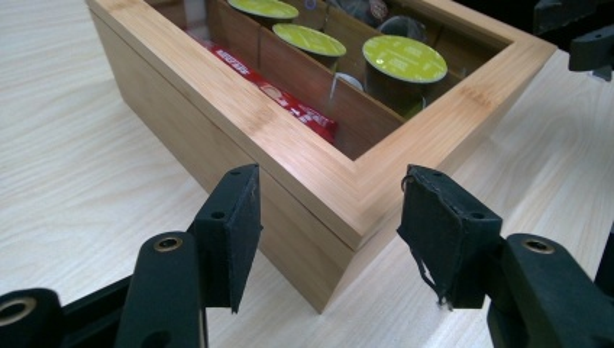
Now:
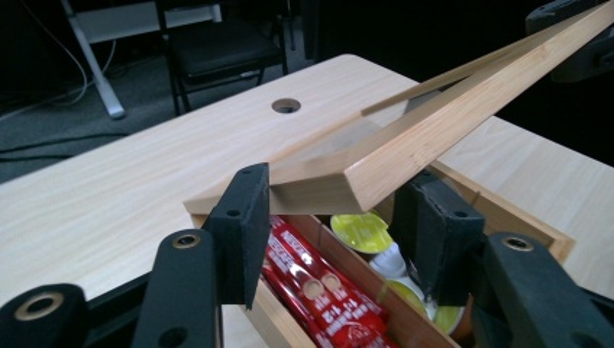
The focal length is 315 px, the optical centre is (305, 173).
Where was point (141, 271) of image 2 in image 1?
[32, 104]
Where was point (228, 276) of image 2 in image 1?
on the gripper
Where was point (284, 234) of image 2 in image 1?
[218, 52]
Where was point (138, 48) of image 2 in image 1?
out of view
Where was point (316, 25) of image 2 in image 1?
out of view
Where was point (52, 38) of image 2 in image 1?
out of view
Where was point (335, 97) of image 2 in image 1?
out of view
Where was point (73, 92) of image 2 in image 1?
out of view
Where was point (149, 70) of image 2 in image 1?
out of view
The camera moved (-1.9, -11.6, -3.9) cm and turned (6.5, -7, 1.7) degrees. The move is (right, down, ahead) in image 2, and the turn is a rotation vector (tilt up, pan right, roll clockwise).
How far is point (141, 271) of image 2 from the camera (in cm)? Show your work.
Match in image 1: (32, 104)
Lens distortion: small
With the camera's turn undone = (32, 104) rotated by (-6.5, 7, -1.7) degrees = (96, 152)
Shift in y = 152 - 271 = -119 px
Pixels from centre = 152 - 173 = -21 px
Depth = (focal length * move down - pixels from centre * move ahead) / shift = (315 * (-11.6) - (-21) * (-3.9)) / (-119) = (-3654 - 81.9) / (-119) = -3735.9 / (-119) = 31.4 cm
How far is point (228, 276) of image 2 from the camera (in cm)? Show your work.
Match in image 1: it moves with the camera, so can't triangulate
Depth ~ 7.5 cm
